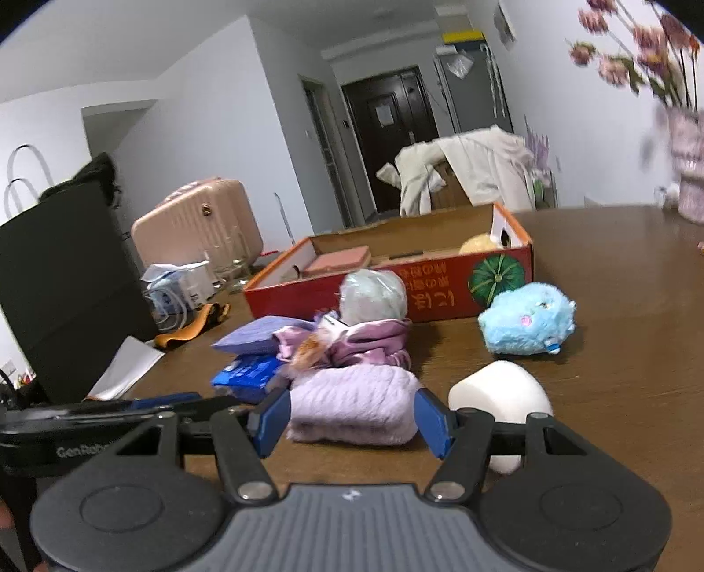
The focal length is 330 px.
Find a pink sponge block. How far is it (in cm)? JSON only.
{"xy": [353, 259], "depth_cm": 50.0}
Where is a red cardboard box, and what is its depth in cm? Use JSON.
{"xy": [445, 283], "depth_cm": 31.2}
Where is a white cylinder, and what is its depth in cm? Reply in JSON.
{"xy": [502, 388], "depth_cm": 15.2}
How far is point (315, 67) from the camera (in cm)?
327.4
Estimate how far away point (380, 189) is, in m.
4.65
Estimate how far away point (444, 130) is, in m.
3.94
